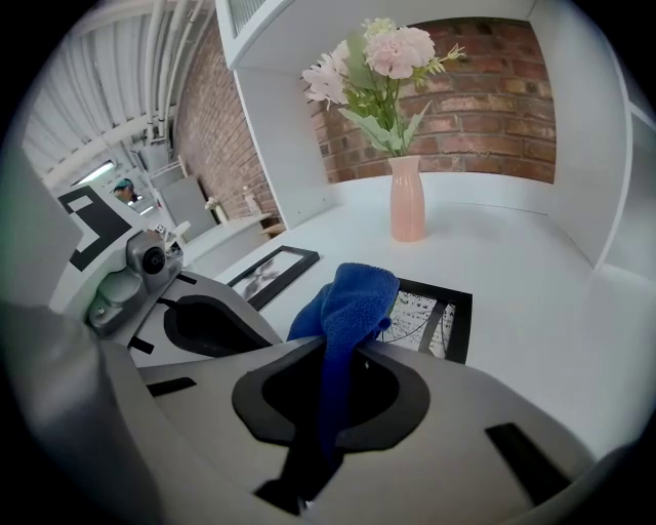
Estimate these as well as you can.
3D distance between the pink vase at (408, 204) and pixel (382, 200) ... 28 centimeters.
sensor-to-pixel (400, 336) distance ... 11 centimeters.
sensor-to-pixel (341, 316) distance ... 10 centimeters.
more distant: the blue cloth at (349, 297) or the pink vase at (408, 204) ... The pink vase.
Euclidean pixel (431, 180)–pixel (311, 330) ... 46 centimeters.
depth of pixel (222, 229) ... 115 centimeters.
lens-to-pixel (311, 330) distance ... 11 centimeters.
